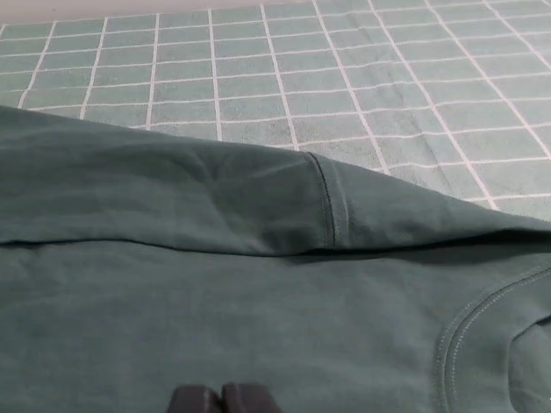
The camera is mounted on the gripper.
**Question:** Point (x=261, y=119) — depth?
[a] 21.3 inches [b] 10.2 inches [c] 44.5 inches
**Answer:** a

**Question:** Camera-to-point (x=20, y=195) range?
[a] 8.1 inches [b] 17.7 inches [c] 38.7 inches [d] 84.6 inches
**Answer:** b

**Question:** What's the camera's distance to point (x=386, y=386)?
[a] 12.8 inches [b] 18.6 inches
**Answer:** a

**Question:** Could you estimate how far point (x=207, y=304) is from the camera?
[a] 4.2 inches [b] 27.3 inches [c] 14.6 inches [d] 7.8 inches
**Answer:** c

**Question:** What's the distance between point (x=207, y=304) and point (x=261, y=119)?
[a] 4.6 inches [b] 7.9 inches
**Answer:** b

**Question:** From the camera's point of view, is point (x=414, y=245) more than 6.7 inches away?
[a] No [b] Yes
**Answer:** b

